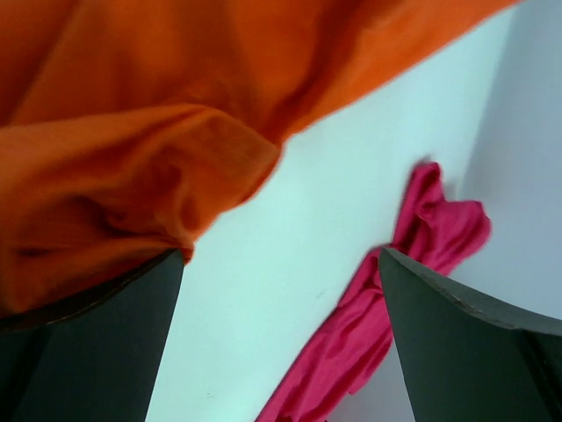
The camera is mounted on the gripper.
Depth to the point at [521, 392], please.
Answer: 6.3 centimeters
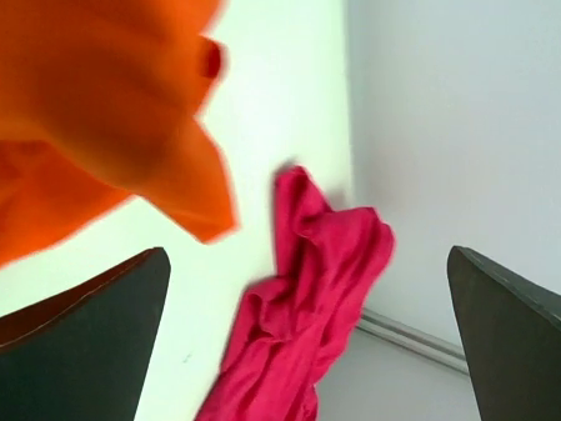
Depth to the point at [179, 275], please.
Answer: 35.5 centimeters
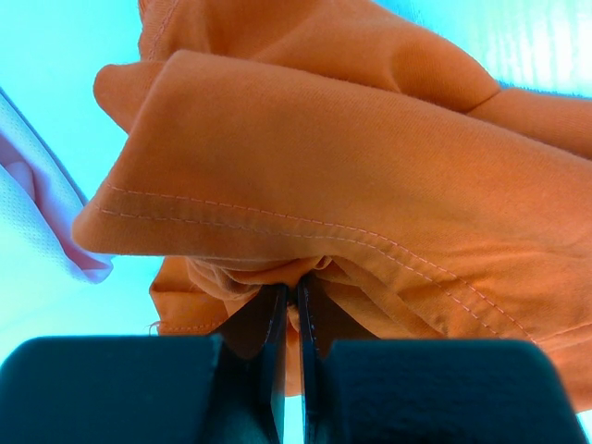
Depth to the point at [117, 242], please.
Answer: 9.9 centimeters
